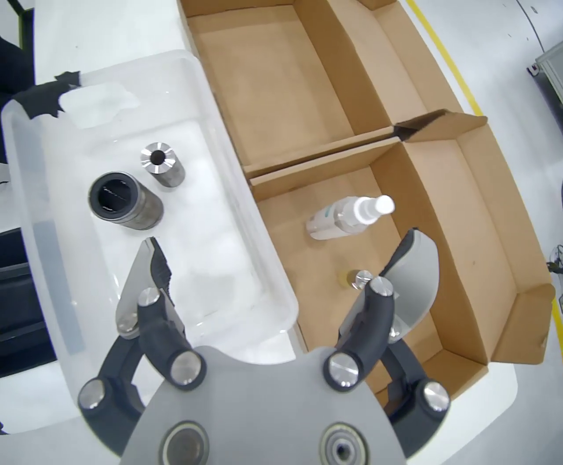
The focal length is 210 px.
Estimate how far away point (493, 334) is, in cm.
26.2
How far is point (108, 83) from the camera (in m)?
0.205
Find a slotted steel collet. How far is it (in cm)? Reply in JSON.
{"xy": [160, 167], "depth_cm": 23.5}
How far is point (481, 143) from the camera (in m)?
0.349
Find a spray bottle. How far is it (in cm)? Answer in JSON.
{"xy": [347, 218], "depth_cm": 20.0}
